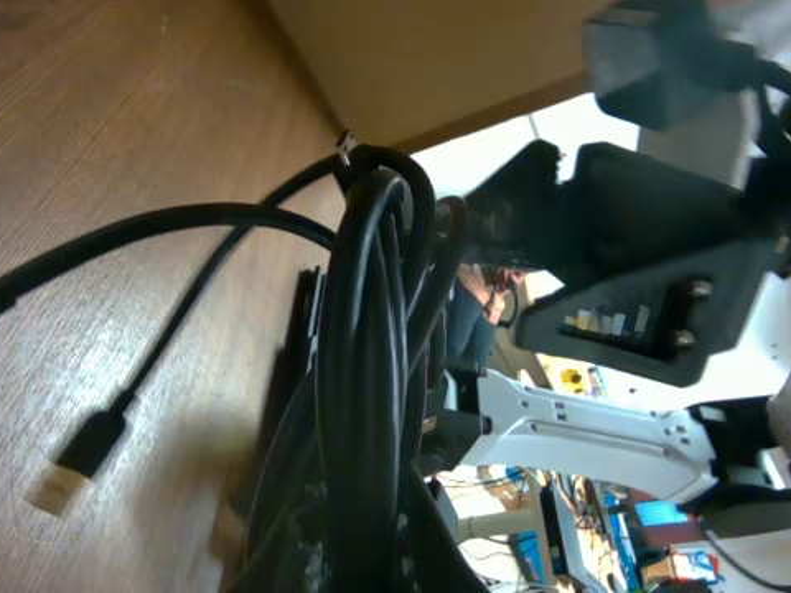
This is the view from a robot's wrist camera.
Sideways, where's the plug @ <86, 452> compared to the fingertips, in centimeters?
16 centimeters to the left
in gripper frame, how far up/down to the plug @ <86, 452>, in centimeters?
14 centimeters down
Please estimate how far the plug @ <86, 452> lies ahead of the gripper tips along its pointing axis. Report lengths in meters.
0.16 meters
